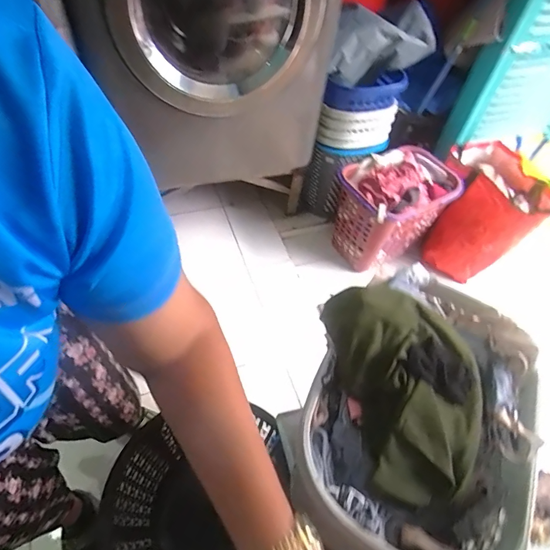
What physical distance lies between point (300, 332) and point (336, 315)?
0.883 metres

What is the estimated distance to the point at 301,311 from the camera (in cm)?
152.2

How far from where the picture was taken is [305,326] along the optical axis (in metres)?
1.488

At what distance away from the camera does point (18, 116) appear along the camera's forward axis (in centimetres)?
16.3

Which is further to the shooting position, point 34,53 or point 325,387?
point 325,387

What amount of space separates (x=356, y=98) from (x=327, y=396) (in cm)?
105.8

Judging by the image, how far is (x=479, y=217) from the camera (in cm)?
147.5

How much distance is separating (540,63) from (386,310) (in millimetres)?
1508

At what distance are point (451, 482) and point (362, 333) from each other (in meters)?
0.217

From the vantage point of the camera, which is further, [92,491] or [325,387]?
[92,491]

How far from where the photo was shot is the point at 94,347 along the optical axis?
55.8 centimetres

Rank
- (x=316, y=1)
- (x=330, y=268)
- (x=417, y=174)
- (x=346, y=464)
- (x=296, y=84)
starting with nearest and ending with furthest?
(x=346, y=464) → (x=316, y=1) → (x=296, y=84) → (x=417, y=174) → (x=330, y=268)

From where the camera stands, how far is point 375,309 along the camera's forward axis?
59.1 cm

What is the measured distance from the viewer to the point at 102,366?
597 millimetres

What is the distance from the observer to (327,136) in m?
1.426

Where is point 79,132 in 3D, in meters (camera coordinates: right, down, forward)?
(-0.095, -0.069, 0.183)

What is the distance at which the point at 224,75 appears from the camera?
1.372 m

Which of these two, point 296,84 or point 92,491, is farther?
point 296,84

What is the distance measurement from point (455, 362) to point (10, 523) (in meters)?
0.707

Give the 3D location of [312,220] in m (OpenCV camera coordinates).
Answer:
(0.176, -0.256, 1.777)

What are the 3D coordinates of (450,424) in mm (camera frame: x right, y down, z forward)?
(251, 213, 559)

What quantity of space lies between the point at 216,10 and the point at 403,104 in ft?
2.875

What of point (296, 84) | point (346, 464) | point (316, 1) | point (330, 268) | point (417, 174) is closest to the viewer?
point (346, 464)
